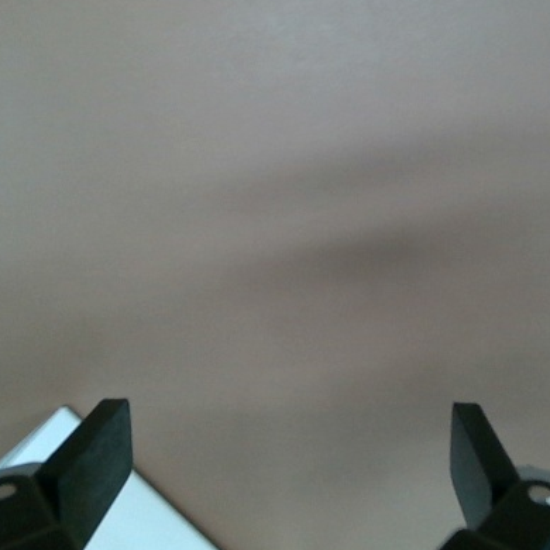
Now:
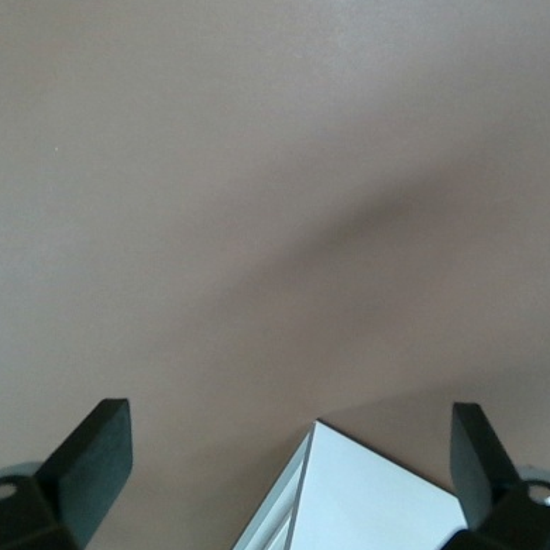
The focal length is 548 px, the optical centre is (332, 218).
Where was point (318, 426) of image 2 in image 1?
[61, 412]
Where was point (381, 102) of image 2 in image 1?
[191, 152]
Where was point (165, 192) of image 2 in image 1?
out of view
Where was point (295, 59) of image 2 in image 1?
[128, 92]
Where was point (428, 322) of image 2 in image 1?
[183, 347]
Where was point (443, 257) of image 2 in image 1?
[210, 297]
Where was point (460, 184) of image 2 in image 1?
[239, 240]
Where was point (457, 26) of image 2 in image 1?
[268, 112]
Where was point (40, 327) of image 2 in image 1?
out of view
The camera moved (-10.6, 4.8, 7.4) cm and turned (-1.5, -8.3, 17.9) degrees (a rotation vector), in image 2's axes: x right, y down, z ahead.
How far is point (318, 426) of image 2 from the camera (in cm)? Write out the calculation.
Same point in image 1: (61, 412)
Lens distortion: small
With the camera's turn undone = (61, 412) rotated by (1.5, 8.3, -17.9) degrees = (219, 445)
Disparity in x = 219 - 318 = -99 px
Pixels from centre = 219 - 332 = -113 px
Depth = (focal length · move right - pixels from centre · move ahead) / disparity = (548 · (-10.6) - (-113) · 7.4) / (-99) = (-5808.8 - (-836.2)) / (-99) = -4972.6 / (-99) = 50.2 cm
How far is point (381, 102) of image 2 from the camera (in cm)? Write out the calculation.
Same point in image 1: (191, 152)
Lens distortion: small
With the camera's turn undone = (191, 152) rotated by (1.5, 8.3, -17.9) degrees = (257, 173)
Disparity in x = 257 - 381 = -124 px
Pixels from centre = 257 - 332 = -75 px
Depth = (focal length · move right - pixels from centre · move ahead) / disparity = (548 · (-10.6) - (-75) · 7.4) / (-124) = (-5808.8 - (-555)) / (-124) = -5253.8 / (-124) = 42.4 cm
